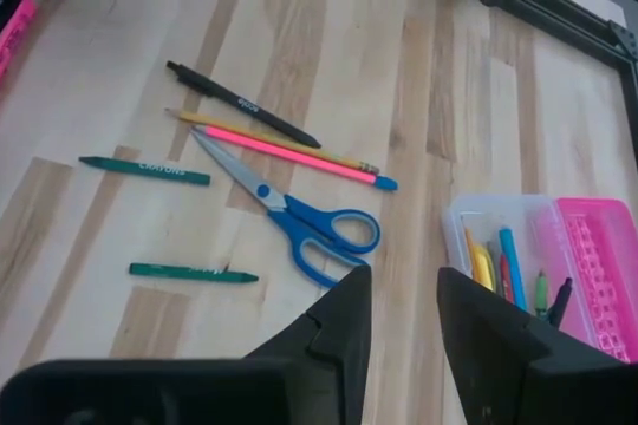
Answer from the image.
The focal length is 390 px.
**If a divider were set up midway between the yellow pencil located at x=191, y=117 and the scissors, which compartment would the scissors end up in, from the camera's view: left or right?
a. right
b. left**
a. right

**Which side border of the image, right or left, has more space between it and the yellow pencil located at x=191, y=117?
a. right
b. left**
a. right

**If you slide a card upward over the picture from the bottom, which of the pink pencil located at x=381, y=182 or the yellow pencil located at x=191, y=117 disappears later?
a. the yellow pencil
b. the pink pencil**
a. the yellow pencil

